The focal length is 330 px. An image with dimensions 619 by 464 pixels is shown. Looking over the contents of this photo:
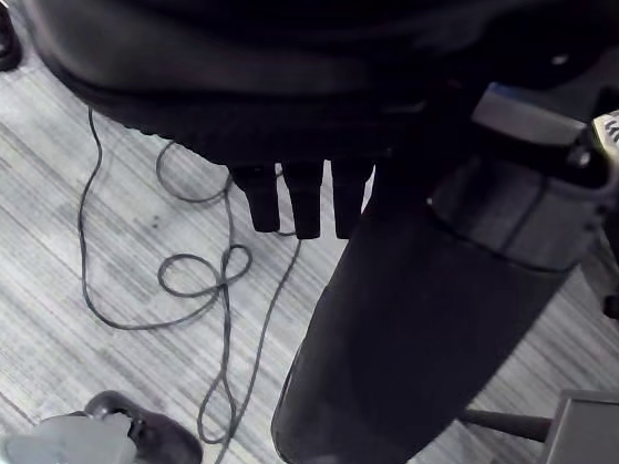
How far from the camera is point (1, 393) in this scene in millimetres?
510

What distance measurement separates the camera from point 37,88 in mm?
647

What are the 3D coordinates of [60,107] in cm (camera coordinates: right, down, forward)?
(-45.1, -22.4, 64.9)

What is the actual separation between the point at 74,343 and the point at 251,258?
1.016 ft

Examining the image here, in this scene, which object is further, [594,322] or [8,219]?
[594,322]

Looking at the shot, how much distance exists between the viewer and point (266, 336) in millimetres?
635

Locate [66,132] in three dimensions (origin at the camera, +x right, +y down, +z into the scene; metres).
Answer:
(-0.435, -0.178, 0.640)

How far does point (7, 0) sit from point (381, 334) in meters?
0.937

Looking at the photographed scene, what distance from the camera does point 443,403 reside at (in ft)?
0.201

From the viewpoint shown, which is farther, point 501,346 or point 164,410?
point 164,410

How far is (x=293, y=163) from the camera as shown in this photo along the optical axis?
0.090 meters

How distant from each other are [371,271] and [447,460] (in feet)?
2.647

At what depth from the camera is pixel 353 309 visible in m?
0.068

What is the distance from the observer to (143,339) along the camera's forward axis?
0.578 metres

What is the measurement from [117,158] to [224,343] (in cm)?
39.4

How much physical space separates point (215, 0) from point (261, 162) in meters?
0.037

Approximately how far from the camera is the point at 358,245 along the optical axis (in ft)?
0.221

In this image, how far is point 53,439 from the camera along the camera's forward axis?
0.303m

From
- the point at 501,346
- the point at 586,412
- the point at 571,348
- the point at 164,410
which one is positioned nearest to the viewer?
the point at 501,346

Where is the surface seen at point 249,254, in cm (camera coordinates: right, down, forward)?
(-11.8, 4.5, 67.0)

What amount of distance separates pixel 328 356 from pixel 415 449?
0.036 metres

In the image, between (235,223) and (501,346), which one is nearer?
(501,346)

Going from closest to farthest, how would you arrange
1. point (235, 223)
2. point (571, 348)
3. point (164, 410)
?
point (164, 410) → point (235, 223) → point (571, 348)
